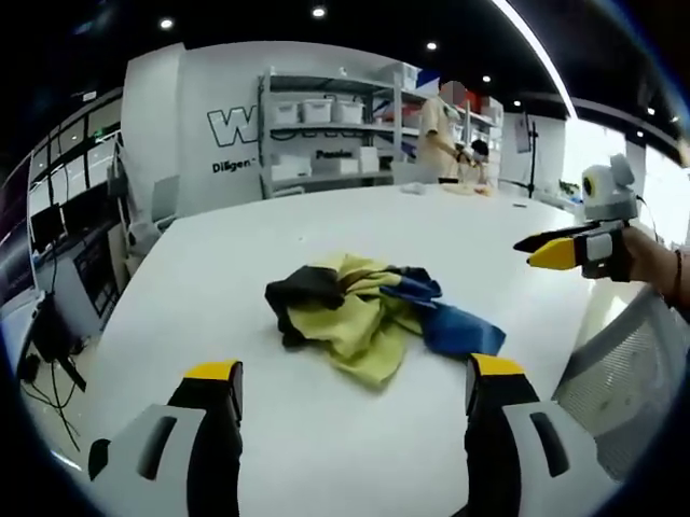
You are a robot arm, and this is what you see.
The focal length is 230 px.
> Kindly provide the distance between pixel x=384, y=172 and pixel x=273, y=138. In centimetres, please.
around 136.0 centimetres
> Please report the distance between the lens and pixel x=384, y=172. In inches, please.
around 98.1 inches
